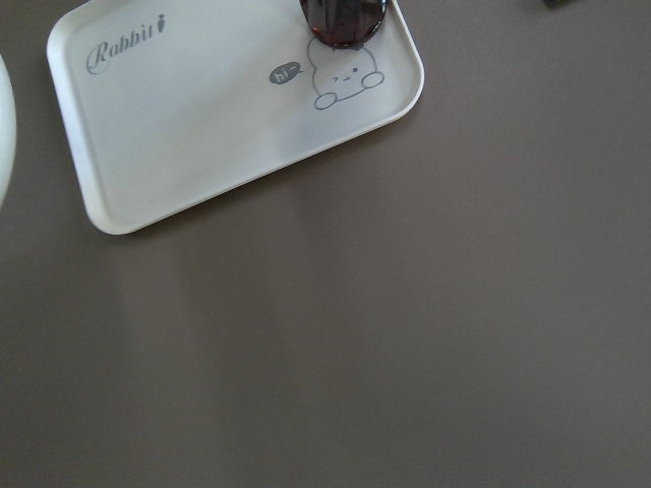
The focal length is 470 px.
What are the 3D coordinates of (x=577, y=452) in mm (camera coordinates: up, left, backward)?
(-146, -174, -326)

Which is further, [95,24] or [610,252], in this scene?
[95,24]

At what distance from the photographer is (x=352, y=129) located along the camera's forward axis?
1.248 ft

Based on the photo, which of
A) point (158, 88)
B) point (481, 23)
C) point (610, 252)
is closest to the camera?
point (610, 252)

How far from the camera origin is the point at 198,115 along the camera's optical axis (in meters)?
0.411

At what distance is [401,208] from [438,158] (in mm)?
49

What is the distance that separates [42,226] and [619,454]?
0.505 metres

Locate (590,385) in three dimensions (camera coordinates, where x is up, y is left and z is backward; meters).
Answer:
(-0.100, -0.184, -0.328)

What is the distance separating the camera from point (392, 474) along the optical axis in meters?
0.350

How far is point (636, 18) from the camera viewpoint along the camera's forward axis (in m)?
0.342

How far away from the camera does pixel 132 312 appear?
40.7 cm

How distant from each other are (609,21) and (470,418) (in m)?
0.310

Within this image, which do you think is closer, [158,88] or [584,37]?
[584,37]

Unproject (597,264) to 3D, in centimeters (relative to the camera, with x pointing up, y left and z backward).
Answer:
(-1.6, -19.2, -33.4)

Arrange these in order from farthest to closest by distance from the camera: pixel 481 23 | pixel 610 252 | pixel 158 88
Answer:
pixel 158 88 > pixel 481 23 > pixel 610 252

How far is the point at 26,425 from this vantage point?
0.419 meters

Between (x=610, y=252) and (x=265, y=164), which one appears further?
(x=265, y=164)

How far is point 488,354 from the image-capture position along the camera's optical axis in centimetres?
34.3

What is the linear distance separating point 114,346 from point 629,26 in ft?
1.576

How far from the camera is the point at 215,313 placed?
39.1 cm

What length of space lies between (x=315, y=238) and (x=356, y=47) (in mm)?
160

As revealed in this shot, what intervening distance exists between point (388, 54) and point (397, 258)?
16.6cm

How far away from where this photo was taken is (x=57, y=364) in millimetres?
419
